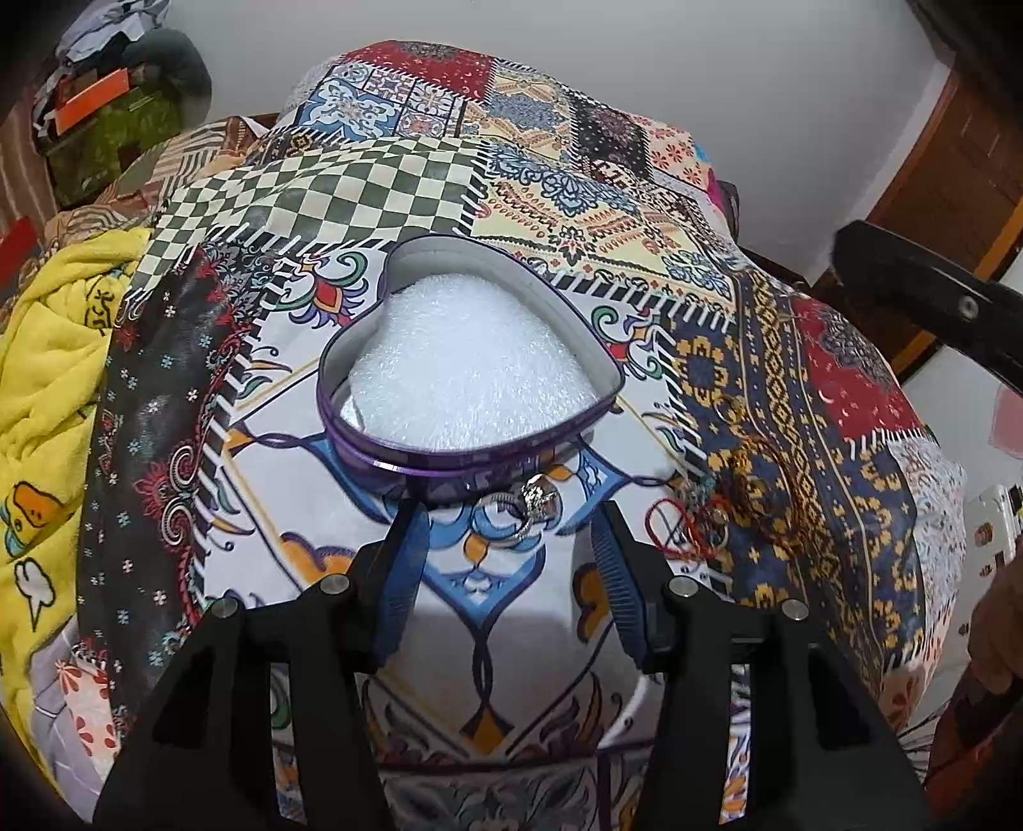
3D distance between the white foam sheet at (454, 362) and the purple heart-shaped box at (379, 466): 47 millimetres.
